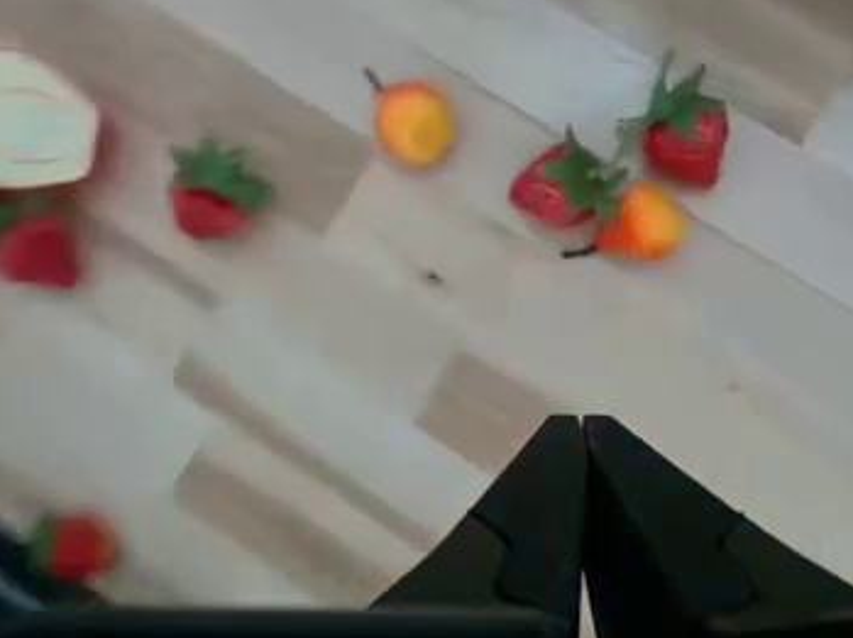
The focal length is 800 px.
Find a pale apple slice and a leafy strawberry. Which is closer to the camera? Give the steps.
Pale apple slice: at (25, 138), depth ~ 32.4 cm
Leafy strawberry: at (568, 184), depth ~ 29.3 cm
Depths: 29.3 < 32.4
Answer: leafy strawberry
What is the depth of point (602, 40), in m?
0.322
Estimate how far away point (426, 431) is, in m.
0.331
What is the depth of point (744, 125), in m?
0.315
